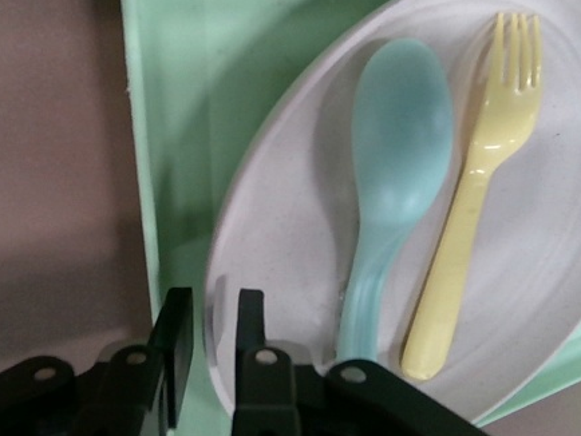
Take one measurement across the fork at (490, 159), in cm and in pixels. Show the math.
Real size ≈ 13.8 cm
Endpoints: (430, 377), (530, 19)
Apparent size = √((530 − 430)² + (377 − 19)²) = 372 px
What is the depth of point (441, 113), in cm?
14.5
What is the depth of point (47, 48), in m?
0.129
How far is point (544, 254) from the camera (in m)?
0.220
